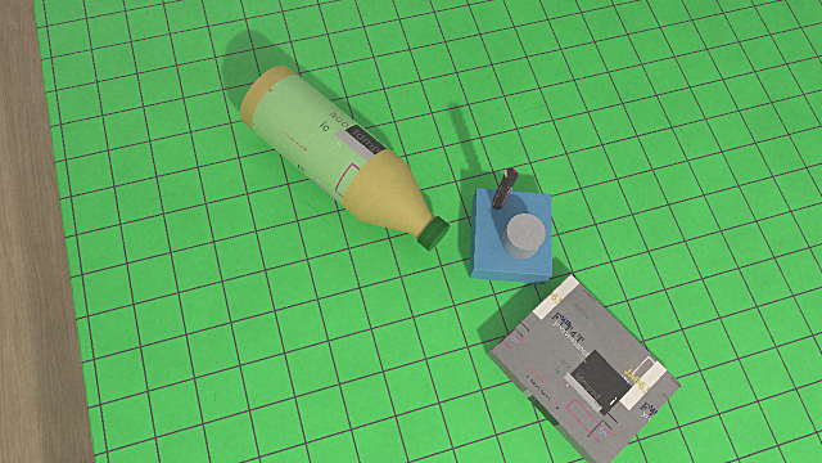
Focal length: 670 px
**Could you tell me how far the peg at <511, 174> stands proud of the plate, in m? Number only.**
0.06

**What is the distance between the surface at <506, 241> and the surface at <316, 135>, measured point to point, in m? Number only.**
0.19

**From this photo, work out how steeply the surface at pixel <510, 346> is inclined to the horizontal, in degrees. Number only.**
0

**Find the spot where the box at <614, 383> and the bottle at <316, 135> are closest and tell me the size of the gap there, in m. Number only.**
0.10

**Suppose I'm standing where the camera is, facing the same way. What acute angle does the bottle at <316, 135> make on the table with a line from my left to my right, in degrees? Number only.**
41

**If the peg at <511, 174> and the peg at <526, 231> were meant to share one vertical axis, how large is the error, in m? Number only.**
0.04

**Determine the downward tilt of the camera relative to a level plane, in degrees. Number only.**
69

